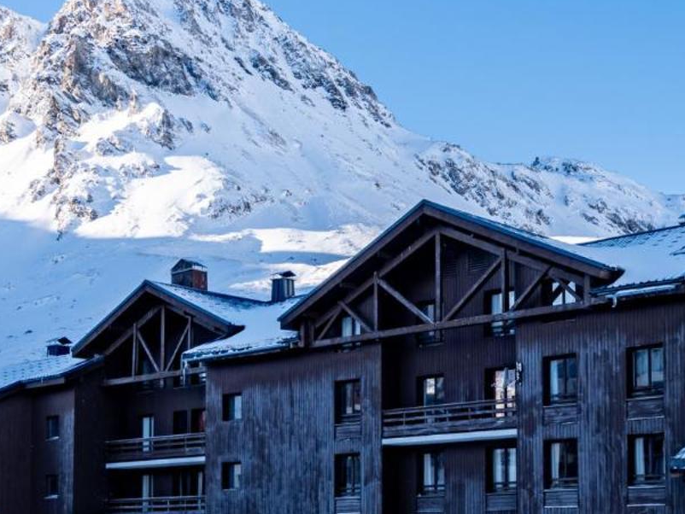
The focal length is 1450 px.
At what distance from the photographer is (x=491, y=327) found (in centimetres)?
4256

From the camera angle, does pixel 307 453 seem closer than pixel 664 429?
No

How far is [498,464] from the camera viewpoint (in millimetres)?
42122

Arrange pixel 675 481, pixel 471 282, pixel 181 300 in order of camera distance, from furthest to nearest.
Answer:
pixel 181 300
pixel 471 282
pixel 675 481

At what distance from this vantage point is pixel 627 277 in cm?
3737

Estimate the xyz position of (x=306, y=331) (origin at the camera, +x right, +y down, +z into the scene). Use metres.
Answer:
(-1.14, 2.41, 46.91)

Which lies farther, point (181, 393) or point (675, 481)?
point (181, 393)

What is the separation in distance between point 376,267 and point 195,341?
34.0ft

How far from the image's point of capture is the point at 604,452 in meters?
38.0

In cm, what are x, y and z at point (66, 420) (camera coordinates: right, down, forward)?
(-1031, 614, 5537)

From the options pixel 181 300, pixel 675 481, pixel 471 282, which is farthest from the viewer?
pixel 181 300

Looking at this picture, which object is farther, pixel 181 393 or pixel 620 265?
pixel 181 393

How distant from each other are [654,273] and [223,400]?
18.6 meters

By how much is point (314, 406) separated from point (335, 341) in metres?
2.43

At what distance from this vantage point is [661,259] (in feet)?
124

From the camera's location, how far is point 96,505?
181 feet

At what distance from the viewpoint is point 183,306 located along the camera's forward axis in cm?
5248

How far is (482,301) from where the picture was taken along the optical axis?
42.8 meters

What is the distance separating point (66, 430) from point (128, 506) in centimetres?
378

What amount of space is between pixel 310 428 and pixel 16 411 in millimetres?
14904

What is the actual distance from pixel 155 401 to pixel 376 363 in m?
13.4

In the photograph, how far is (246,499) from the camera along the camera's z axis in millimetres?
48462

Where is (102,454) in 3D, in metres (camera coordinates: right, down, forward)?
(-9.02, 7.46, 55.58)
